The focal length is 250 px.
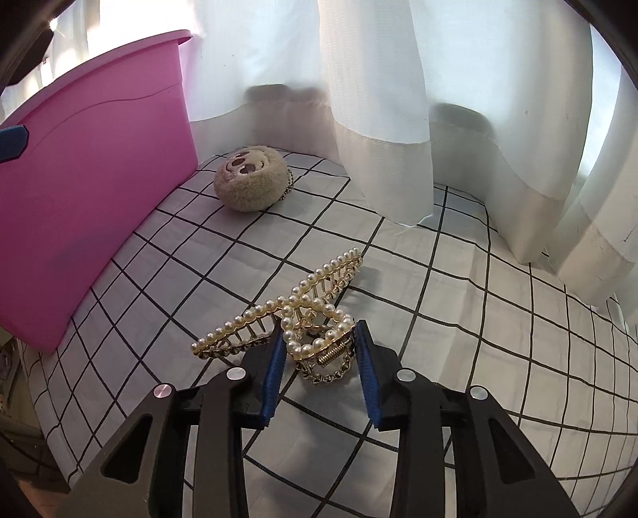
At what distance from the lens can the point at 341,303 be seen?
150mm

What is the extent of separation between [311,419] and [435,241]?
0.154 meters

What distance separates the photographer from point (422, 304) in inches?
5.75

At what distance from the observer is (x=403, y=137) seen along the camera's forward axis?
138mm

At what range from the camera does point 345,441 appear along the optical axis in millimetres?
101

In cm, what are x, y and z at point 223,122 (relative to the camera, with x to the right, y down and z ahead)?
(-12.4, -19.2, 25.7)

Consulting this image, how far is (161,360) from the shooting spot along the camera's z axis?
129 millimetres

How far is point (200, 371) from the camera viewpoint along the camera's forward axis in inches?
4.92

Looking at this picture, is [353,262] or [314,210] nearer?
[353,262]

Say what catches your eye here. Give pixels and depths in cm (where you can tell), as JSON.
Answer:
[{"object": "pink tub", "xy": [92, 159]}, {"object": "black grid", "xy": [459, 319], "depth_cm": 13.7}, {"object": "pearl hair clip", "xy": [303, 315]}]

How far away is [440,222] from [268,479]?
22.1cm

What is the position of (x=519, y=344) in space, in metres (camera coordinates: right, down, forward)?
(0.135, 0.049, 0.120)

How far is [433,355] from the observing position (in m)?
0.125

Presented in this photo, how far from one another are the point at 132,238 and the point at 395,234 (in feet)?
0.860

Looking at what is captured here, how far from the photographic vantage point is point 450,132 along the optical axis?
187 mm

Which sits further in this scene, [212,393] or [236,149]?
[236,149]

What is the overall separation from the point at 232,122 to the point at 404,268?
0.281 metres
